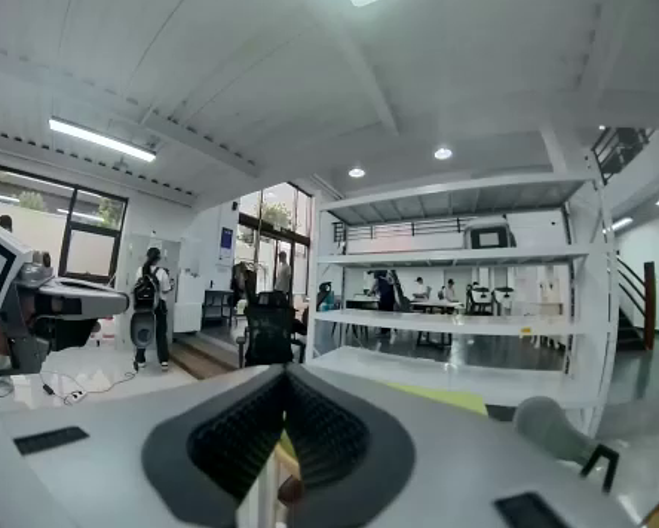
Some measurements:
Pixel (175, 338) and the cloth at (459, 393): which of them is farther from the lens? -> Pixel (175, 338) is further.
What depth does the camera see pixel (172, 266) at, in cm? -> Roughly 331.6 cm.
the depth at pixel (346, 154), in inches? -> Maybe 94.4 in.
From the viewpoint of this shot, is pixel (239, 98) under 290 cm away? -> Yes.
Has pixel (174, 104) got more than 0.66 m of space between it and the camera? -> Yes.
